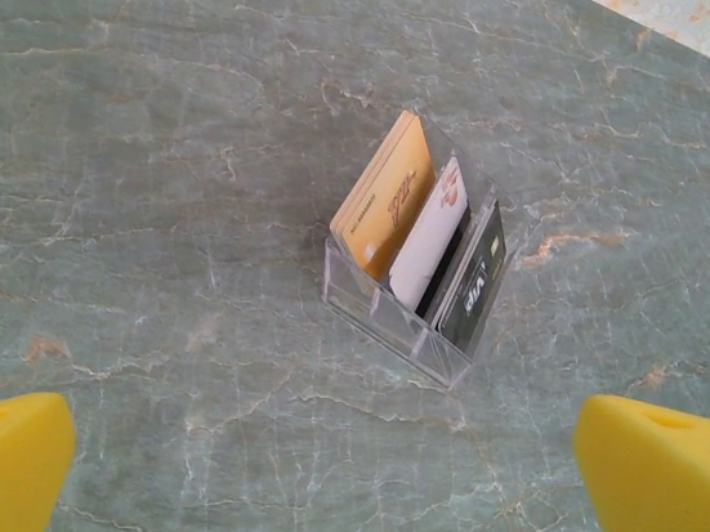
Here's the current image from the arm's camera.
Advance the TCP 2.6 inches along its approach direction: would it remain short of the card holder at pixel column 364, row 300? Return a boolean.
true
Estimate how far the card holder at pixel column 364, row 300 sits to the left or right of the gripper tips. In inches, please.
0.8 inches to the right
